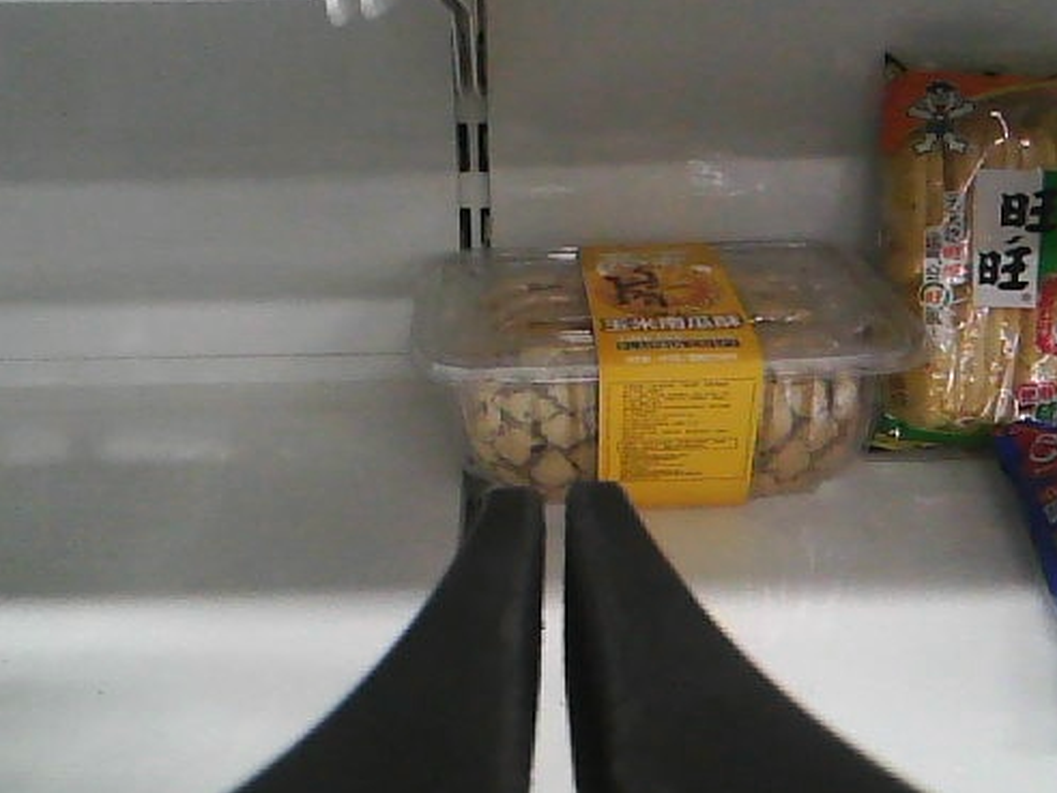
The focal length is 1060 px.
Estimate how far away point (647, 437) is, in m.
0.483
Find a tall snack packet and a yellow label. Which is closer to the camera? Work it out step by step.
Tall snack packet: pixel (993, 160), depth: about 54.5 cm
Yellow label: pixel (679, 349), depth: about 47.0 cm
Depths: 47.0 < 54.5
Closer: yellow label
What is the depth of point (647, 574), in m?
0.094
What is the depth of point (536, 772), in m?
0.372
